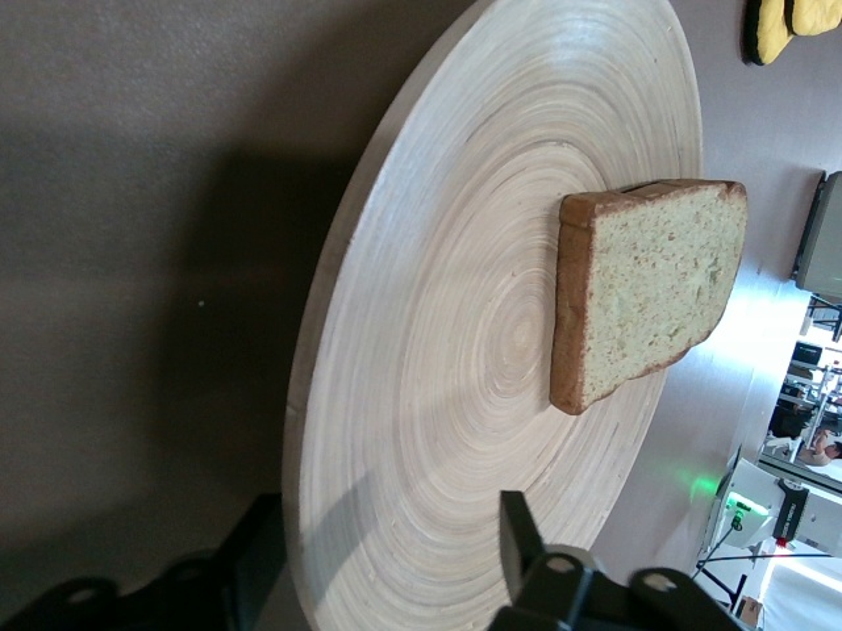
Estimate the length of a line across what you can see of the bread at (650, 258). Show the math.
True size ≈ 10.9 cm
Endpoints: (644, 374), (655, 182)
Size in the image = √((655 − 644)² + (374 − 182)²) = 192 px
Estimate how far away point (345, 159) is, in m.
0.161
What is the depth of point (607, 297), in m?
0.254
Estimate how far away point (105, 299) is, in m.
0.119
